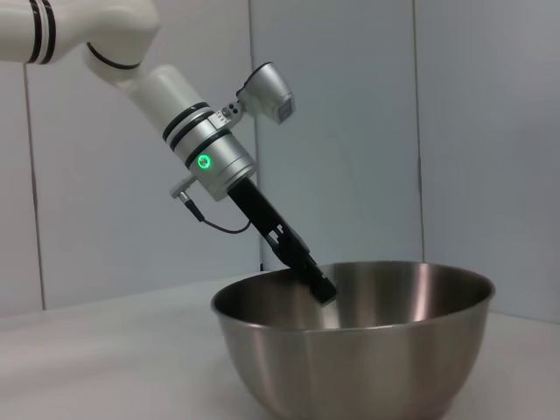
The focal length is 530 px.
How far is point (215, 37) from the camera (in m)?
0.96
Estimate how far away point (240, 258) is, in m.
1.01
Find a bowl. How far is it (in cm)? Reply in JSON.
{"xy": [389, 352], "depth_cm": 32.6}
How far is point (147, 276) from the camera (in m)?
0.90
